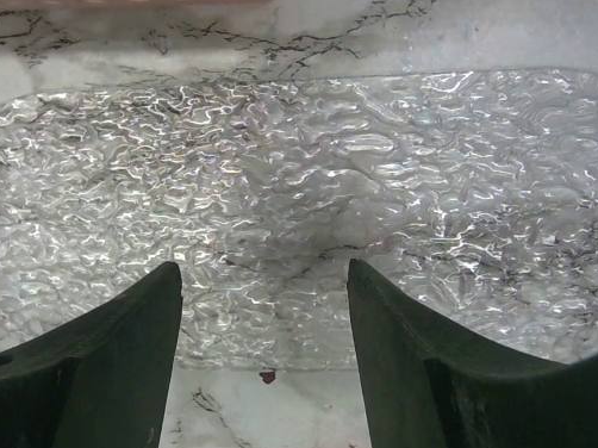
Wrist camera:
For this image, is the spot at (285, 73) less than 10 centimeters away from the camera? no
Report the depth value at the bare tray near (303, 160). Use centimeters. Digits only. 17.6
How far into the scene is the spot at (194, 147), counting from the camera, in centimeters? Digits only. 17.8
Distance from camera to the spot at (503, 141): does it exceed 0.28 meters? no
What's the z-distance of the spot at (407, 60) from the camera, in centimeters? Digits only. 16.3
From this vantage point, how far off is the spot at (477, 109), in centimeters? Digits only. 16.6
